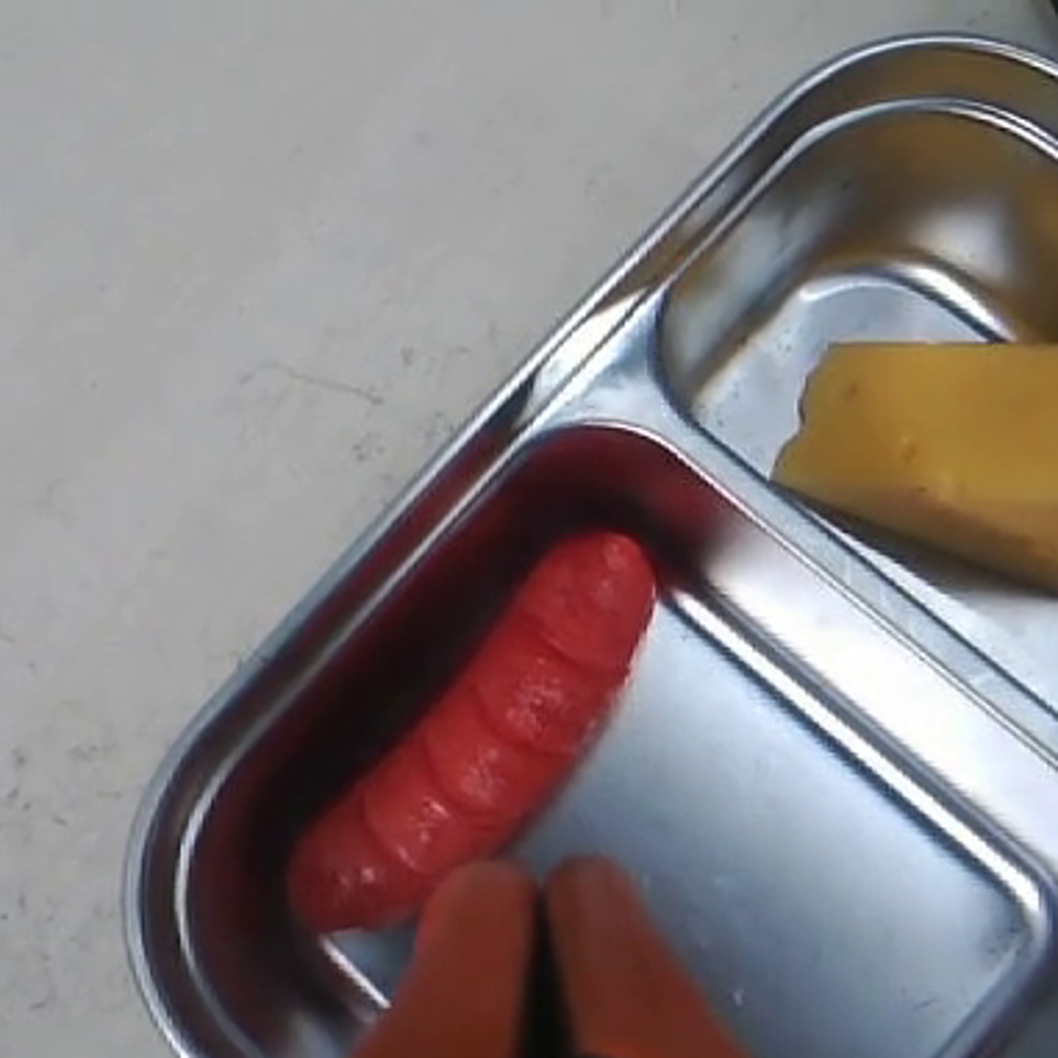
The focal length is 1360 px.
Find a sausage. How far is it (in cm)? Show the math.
Position in the image: (492, 748)
Endpoints: (326, 932), (647, 560)
Span in the image = √((647 - 326)² + (932 - 560)²) = 491 px
Physical span ≈ 9.3 cm
Distance = focal length · physical span / span in the image = 1360 · 9.3 / 491 = 25.8 cm
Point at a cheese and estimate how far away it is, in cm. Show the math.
Position in the image: (992, 451)
Endpoints: (937, 545), (991, 344)
Span in the image = √((991 - 937)² + (545 - 344)²) = 208 px
Physical span ≈ 3.9 cm
Distance = focal length · physical span / span in the image = 1360 · 3.9 / 208 = 25.5 cm
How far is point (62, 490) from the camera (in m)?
0.294
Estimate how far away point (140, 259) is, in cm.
30.4
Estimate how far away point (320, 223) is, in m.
0.303
